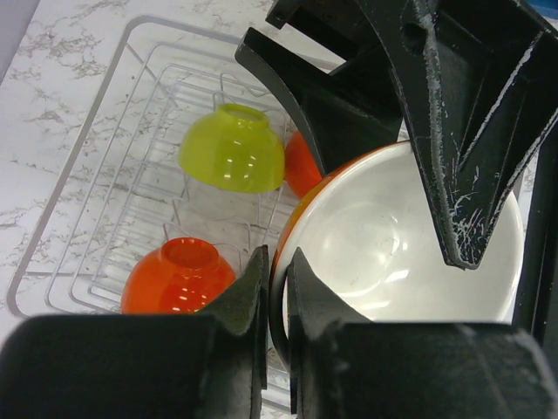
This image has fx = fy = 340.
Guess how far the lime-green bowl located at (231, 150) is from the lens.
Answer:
around 310 millimetres
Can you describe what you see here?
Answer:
A black gripper holds a bowl with a white inside above a white wire rack that has brightly coloured bowls in it, on a marble-patterned surface.
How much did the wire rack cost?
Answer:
Can't tell from the photo.
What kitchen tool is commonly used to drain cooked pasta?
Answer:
A colander.
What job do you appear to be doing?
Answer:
Moving bowls in or out of a dish rack.
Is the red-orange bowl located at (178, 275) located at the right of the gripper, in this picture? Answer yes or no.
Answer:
no
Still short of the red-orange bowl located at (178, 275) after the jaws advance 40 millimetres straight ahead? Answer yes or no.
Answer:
yes
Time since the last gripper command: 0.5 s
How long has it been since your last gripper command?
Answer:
0.5 s
